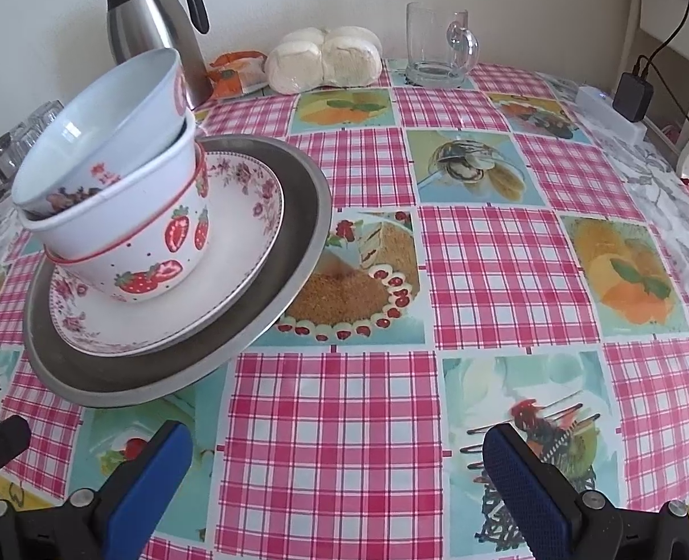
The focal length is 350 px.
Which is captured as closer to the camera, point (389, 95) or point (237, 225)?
point (237, 225)

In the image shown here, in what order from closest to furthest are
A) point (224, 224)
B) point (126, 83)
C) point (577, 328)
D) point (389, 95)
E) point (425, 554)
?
point (425, 554) → point (126, 83) → point (577, 328) → point (224, 224) → point (389, 95)

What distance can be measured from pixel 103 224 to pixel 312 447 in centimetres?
15.8

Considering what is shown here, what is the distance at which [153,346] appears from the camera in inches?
6.00

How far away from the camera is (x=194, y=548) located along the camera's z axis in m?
0.140

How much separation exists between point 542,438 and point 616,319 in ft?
0.380

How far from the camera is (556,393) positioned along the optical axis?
17.8 cm

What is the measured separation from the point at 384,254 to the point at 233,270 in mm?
106

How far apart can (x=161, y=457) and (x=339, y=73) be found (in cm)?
46.1

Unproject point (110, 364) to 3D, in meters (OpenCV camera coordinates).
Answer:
(-0.127, 0.042, 0.155)

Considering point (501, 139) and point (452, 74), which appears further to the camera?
point (452, 74)

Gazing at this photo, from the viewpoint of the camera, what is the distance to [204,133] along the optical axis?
39.1cm

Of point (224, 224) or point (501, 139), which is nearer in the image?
point (224, 224)

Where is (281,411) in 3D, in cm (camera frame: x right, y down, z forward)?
(-3.7, 7.5, 19.0)

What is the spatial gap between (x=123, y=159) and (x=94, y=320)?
0.128 metres

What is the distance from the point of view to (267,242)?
19.7cm

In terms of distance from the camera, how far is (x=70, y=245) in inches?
5.15

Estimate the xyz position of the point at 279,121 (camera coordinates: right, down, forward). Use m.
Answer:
(-0.074, -0.189, 0.380)

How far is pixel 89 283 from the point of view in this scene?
6.32 inches

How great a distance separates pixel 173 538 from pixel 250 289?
154mm

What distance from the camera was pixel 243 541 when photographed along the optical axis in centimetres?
14.4

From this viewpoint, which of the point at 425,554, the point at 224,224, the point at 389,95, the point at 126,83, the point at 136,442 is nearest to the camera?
the point at 425,554

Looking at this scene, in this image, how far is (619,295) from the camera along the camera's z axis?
213 millimetres
